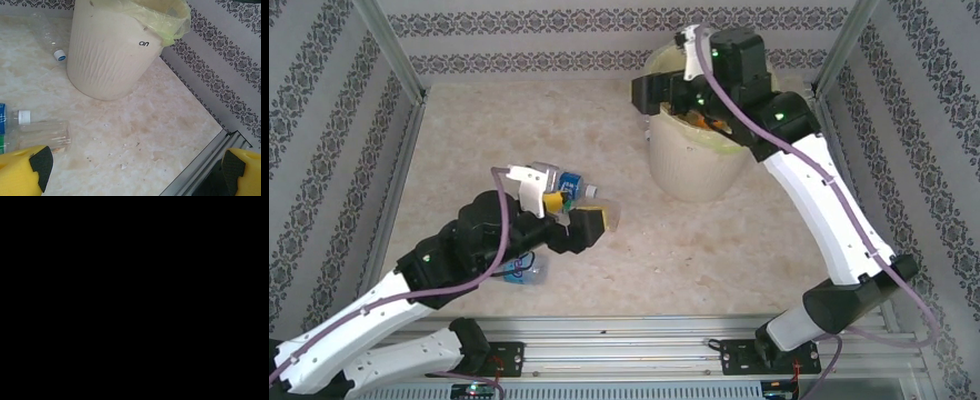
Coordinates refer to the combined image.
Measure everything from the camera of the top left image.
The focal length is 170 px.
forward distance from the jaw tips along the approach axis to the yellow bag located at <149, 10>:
26.4 centimetres.
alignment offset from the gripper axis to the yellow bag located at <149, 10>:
2.2 centimetres right; 7.0 centimetres up.
